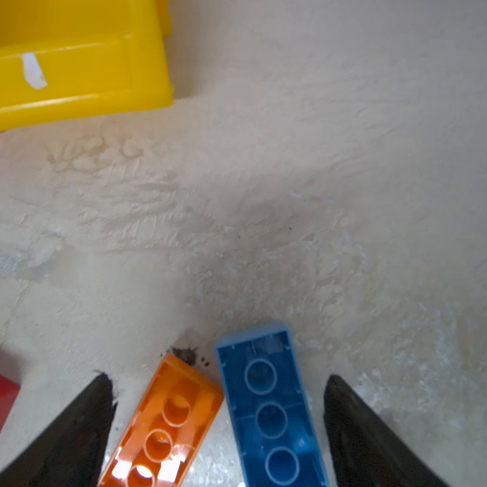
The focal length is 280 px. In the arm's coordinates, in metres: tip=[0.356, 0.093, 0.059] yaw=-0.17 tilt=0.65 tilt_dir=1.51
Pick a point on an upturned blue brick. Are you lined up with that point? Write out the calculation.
Upturned blue brick: at (273, 411)
Spot straight below the gripper: (224, 377)
Error right in the image ≈ 0.021 m
Error up in the image ≈ -0.014 m
Image right, in the arm's axes = (cos(yaw), sin(yaw)) = (cos(-0.17), sin(-0.17)) = (0.986, -0.169)
Image up, in the arm's axes = (-sin(yaw), cos(yaw)) = (0.169, 0.986)
Move = error right × image right + error up × image up = 0.021 × (0.986, -0.169) + (-0.014) × (0.169, 0.986) = (0.018, -0.017) m
Target = tip + move = (0.356, 0.093) + (0.018, -0.017) = (0.374, 0.076) m
Length of the move = √(0.018² + (-0.017)²) = 0.025 m
Lined up (within 0.02 m)? 0.025 ≥ 0.02, so no
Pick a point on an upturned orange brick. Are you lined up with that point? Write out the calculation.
Upturned orange brick: at (165, 424)
Spot straight below the gripper: (224, 377)
Error right in the image ≈ -0.028 m
Error up in the image ≈ -0.023 m
Image right, in the arm's axes = (cos(yaw), sin(yaw)) = (cos(-0.17), sin(-0.17)) = (0.986, -0.169)
Image up, in the arm's axes = (-sin(yaw), cos(yaw)) = (0.169, 0.986)
Move = error right × image right + error up × image up = -0.028 × (0.986, -0.169) + (-0.023) × (0.169, 0.986) = (-0.031, -0.018) m
Target = tip + move = (0.356, 0.093) + (-0.031, -0.018) = (0.325, 0.075) m
Length of the move = √((-0.031)² + (-0.018)²) = 0.036 m
Lined up (within 0.02 m)? 0.036 ≥ 0.02, so no
